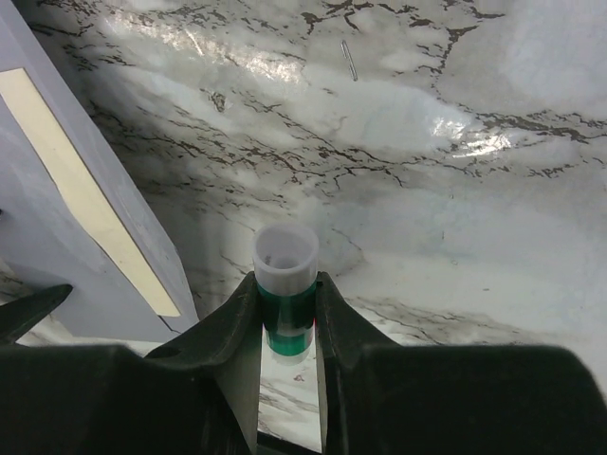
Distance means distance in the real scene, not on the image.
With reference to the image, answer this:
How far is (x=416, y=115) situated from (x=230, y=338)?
0.09 meters

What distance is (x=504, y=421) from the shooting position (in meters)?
0.03

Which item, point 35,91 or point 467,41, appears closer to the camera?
point 467,41

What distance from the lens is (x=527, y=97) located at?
0.11 m

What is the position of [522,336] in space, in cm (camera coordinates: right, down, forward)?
(10.3, 5.1, 17.5)

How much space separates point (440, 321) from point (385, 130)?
103 millimetres

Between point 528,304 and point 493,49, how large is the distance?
11.1cm

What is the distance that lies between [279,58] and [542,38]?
7.5 cm

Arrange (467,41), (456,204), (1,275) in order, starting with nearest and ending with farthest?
(467,41), (456,204), (1,275)

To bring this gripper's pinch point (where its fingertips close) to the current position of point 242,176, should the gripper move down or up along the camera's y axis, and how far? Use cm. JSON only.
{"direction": "up", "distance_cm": 4.1}

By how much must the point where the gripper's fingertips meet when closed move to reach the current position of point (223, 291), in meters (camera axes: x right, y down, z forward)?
(-0.039, 0.014, 0.054)

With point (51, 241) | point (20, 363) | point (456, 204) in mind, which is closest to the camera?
point (20, 363)

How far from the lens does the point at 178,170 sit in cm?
15.6

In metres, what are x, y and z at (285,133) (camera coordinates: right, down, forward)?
(-0.008, -0.035, 0.135)

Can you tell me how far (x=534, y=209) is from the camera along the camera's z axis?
0.13 meters

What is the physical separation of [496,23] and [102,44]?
125mm

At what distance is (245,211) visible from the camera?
6.40 inches

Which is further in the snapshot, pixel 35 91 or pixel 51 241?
pixel 51 241

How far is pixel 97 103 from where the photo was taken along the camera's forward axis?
0.14 m

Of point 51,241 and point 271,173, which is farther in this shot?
point 51,241

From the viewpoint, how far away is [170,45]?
12.3 cm

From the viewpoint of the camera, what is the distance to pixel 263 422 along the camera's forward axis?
6.1 cm

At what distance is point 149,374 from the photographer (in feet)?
0.11

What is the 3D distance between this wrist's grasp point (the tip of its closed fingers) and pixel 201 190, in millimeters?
55

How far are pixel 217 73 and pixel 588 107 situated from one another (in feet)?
0.38

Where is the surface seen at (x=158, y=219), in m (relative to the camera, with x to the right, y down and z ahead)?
(-0.070, -0.005, 0.177)

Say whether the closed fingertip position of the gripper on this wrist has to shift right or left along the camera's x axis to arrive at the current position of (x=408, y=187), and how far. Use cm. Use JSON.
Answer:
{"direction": "right", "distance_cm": 4.4}
